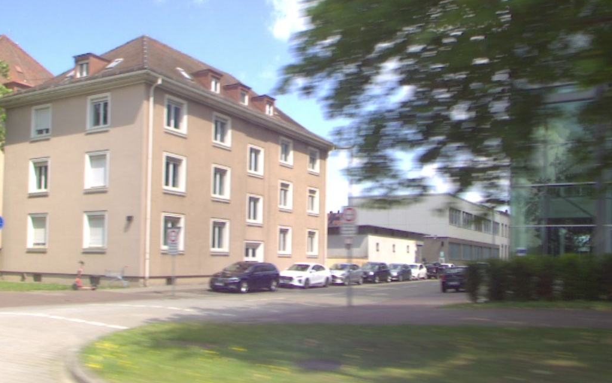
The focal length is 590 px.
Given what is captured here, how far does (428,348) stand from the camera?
832cm

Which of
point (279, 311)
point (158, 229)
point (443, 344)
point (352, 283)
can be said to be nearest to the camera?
point (443, 344)

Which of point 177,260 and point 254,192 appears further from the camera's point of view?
point 254,192

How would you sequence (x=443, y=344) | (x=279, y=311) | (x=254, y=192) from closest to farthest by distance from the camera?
(x=443, y=344)
(x=279, y=311)
(x=254, y=192)

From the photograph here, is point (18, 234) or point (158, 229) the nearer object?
point (158, 229)

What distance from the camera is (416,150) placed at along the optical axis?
8.49 m

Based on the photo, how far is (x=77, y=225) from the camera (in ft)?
100

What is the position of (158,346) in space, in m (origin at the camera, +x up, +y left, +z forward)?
(-2.32, 2.31, 8.95)

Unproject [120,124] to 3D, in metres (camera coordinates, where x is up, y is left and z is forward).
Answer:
(3.25, 9.42, 29.69)

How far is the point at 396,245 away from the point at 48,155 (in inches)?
1453

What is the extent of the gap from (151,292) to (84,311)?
9897 mm

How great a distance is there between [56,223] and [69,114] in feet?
19.0

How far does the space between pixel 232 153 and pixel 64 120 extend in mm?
9542

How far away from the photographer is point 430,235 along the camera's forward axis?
7745 centimetres

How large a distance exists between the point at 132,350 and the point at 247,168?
1115 inches

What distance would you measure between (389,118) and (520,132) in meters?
1.99

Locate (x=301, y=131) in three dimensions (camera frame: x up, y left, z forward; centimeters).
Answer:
(431, 39, 4506)

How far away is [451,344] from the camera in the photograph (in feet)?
30.0

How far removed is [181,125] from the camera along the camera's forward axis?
31722 millimetres

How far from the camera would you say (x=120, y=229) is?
95.3ft

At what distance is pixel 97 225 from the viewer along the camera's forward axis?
99.0 ft

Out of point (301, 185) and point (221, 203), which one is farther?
point (301, 185)

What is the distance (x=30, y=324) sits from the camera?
41.8ft
